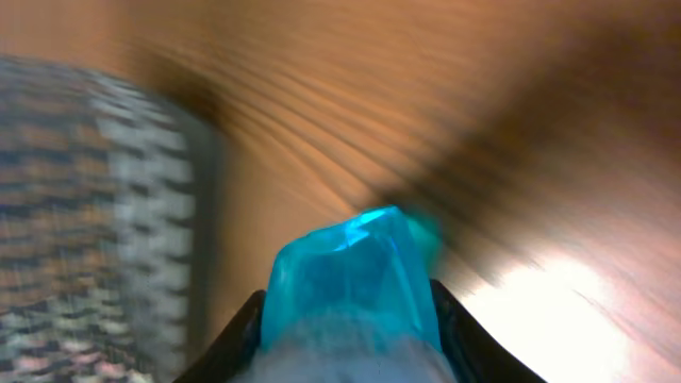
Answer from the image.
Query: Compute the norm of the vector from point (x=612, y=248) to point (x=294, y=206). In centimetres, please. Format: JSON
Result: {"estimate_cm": 17.7}
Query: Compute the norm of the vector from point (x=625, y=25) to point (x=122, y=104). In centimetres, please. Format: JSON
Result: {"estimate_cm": 29.9}
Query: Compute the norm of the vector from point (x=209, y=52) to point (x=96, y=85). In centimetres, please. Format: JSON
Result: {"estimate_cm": 9.3}
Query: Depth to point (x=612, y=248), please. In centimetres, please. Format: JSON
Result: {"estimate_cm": 12.0}
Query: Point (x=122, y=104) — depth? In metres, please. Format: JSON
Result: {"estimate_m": 0.262}
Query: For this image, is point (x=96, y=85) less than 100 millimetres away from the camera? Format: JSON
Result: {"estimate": false}
